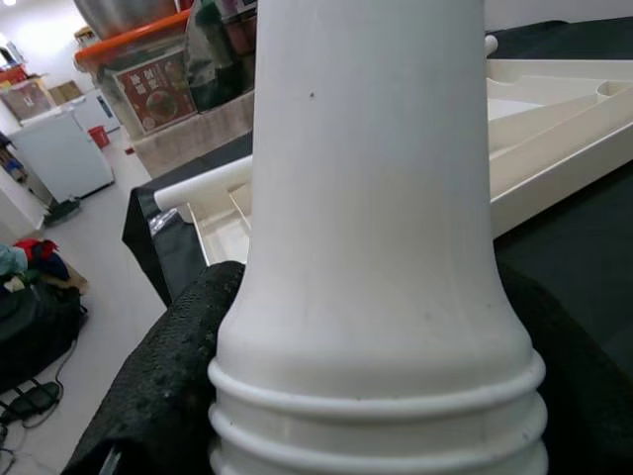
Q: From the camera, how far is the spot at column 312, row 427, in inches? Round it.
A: 2in, roughly.
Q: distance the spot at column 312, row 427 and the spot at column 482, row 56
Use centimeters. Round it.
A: Around 6cm.
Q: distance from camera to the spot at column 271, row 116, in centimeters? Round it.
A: Roughly 6cm from the viewpoint.
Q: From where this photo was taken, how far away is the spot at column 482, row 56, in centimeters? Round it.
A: 6cm.
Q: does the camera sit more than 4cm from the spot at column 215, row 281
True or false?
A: True
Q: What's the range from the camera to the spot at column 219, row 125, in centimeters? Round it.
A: That's 118cm.
